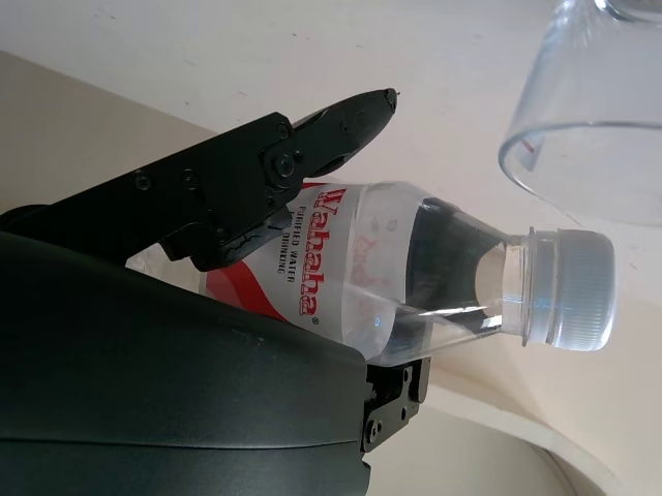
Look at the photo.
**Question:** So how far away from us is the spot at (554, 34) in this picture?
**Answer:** 0.19 m

